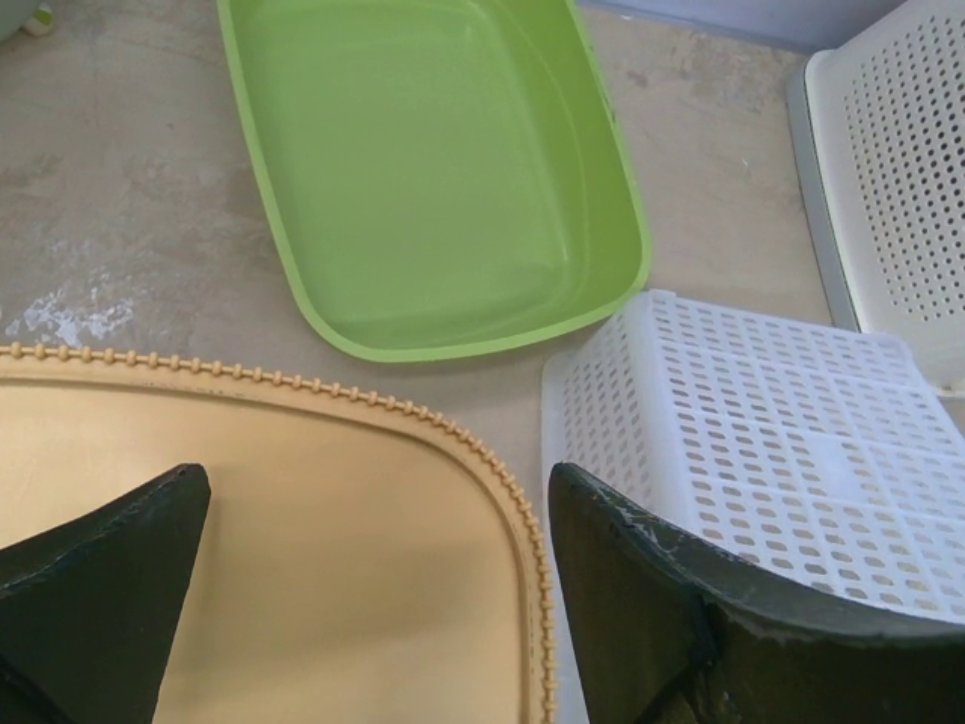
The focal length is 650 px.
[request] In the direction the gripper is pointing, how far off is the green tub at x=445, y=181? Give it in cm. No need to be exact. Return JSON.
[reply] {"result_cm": 39}
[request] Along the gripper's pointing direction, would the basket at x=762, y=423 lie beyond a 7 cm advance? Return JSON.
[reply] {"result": true}
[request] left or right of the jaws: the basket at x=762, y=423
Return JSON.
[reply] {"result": "right"}
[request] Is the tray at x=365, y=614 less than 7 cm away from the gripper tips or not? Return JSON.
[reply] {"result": true}
